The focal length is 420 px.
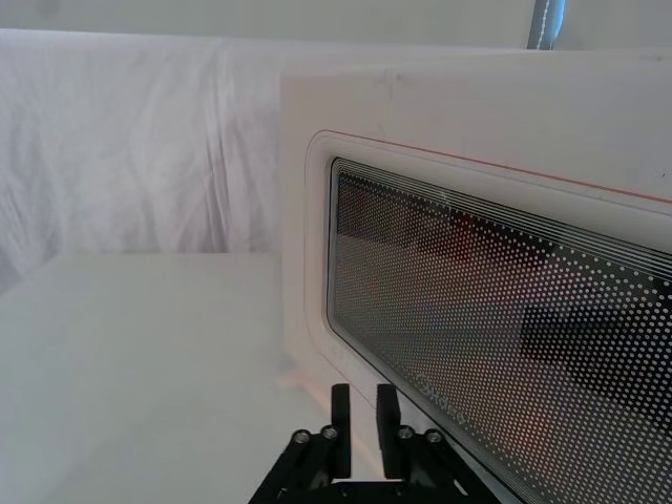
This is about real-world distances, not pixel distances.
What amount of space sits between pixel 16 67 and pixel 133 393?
51.5cm

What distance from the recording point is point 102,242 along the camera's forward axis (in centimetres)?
66.1

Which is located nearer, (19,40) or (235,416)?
(235,416)

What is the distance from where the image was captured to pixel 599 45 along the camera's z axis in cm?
85.3

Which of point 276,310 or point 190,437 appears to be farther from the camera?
point 276,310

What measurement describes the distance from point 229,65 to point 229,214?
0.221 m

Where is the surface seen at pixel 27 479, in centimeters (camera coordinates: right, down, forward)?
(-20.2, 14.7, 26.9)

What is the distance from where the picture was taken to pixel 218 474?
0.275 meters

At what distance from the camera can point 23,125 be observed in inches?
23.38

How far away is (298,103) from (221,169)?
40.2 cm

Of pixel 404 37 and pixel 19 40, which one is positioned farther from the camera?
pixel 404 37

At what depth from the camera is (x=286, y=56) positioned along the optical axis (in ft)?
1.954

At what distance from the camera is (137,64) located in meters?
0.580

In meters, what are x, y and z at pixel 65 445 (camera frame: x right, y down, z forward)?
(-0.194, 0.137, 0.293)

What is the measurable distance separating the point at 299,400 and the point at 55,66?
57.5cm

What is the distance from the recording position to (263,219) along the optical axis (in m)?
0.677

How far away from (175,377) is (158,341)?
6.5 centimetres

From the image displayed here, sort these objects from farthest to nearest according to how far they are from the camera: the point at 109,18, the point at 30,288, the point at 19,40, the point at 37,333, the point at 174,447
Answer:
the point at 109,18 > the point at 19,40 > the point at 30,288 > the point at 37,333 > the point at 174,447

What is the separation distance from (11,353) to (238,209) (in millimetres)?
357

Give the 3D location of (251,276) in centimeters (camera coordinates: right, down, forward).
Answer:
(-11.5, 3.1, 55.1)

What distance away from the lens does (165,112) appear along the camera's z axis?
0.605m

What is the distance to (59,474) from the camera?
10.73 inches

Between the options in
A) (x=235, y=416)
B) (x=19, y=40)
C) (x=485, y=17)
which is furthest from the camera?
(x=485, y=17)
